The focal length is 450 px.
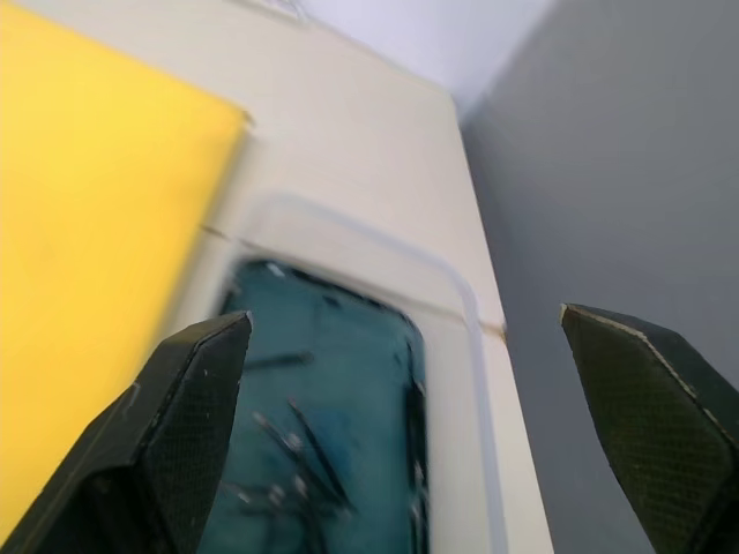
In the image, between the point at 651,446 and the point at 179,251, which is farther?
the point at 179,251

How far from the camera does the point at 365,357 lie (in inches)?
10.97

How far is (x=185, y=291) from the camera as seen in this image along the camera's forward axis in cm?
24.8

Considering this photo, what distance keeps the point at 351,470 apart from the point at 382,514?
26 mm

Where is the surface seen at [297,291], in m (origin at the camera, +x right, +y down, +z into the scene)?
(-0.044, 0.011, 0.281)

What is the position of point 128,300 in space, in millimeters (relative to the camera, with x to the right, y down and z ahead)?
(-121, 13, 227)

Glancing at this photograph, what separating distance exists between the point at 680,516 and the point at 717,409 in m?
0.018

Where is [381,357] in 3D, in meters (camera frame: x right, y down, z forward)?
(0.008, 0.052, 0.285)

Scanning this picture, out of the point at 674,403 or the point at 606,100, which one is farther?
the point at 606,100

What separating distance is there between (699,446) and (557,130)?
45.0cm

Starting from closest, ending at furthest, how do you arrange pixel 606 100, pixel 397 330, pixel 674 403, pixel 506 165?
pixel 674 403
pixel 397 330
pixel 606 100
pixel 506 165

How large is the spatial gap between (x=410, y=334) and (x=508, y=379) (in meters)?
0.084

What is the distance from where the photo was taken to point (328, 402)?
0.812ft

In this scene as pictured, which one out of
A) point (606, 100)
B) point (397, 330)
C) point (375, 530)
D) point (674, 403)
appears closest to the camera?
point (674, 403)

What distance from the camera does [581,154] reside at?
415 mm

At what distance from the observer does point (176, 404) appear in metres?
0.065

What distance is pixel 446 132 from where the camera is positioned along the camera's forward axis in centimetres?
55.3

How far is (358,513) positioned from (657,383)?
188mm

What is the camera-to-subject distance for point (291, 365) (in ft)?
0.816

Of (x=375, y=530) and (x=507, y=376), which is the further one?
(x=507, y=376)

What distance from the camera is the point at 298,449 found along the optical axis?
0.223 metres

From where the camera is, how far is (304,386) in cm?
24.5

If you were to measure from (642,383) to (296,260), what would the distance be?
9.62 inches
